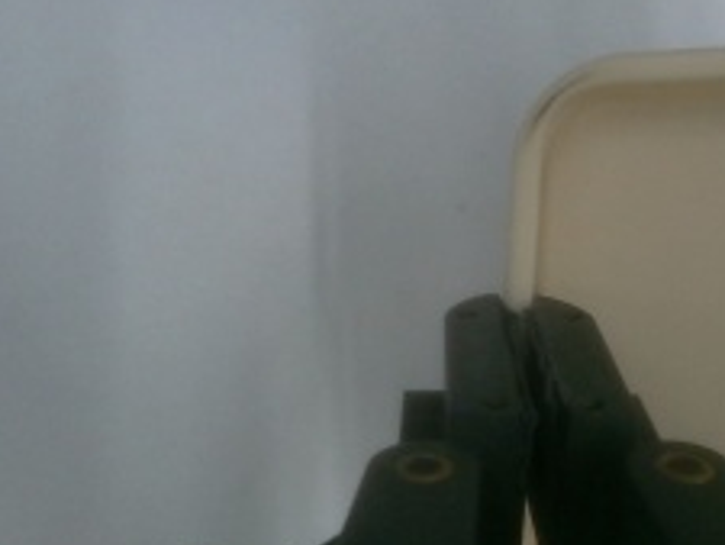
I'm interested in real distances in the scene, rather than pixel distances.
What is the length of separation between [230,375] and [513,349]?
76 mm

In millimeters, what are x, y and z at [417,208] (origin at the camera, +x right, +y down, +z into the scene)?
(14, -15, 168)

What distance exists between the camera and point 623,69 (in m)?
0.107

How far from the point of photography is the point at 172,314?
0.507ft

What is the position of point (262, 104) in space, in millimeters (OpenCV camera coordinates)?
(-22, -38, 167)

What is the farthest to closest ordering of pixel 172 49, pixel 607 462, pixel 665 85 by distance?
pixel 172 49
pixel 665 85
pixel 607 462

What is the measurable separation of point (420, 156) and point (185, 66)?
0.187ft

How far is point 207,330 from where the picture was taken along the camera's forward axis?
15.5 centimetres

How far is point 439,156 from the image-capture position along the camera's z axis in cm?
17.1

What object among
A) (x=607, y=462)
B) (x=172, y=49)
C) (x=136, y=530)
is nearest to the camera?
(x=607, y=462)

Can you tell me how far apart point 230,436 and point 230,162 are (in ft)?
0.199

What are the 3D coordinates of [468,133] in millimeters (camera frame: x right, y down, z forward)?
(27, -34, 174)

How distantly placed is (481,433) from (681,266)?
0.066 meters

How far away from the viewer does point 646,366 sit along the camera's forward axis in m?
0.126

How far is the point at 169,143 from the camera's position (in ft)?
0.531

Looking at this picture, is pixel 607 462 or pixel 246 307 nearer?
pixel 607 462

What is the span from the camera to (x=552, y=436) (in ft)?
0.254

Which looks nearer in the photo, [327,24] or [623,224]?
[623,224]

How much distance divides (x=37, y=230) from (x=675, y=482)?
0.443ft

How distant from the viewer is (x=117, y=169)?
0.159 metres

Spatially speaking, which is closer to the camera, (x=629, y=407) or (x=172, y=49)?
(x=629, y=407)

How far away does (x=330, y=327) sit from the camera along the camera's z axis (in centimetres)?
15.9

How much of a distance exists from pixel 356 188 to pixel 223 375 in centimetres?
5.2
